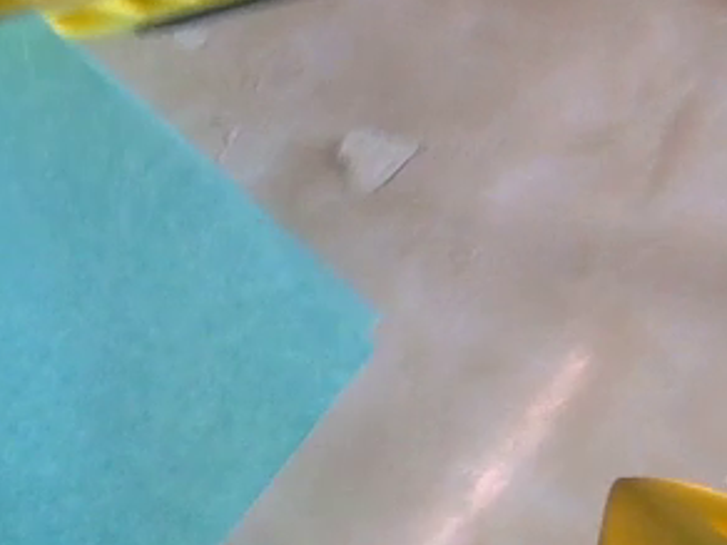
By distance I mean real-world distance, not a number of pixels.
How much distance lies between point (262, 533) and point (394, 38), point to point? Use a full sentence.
The distance separating point (262, 533) and point (394, 38) is roughly 9.9 centimetres.
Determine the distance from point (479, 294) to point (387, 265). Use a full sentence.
Point (479, 294) and point (387, 265) sit about 1.9 centimetres from each other.
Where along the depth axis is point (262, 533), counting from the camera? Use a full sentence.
The distance from the camera to point (262, 533) is 17.4 centimetres.
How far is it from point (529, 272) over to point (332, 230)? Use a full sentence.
In the real scene, point (529, 272) and point (332, 230) are separated by 4.1 centimetres, point to point.
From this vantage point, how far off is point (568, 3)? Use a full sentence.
Relative to the camera, point (568, 3) sits at a depth of 21.3 centimetres.
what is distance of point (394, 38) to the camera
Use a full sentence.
From where the picture was taken, point (394, 38) is about 19.8 centimetres away.
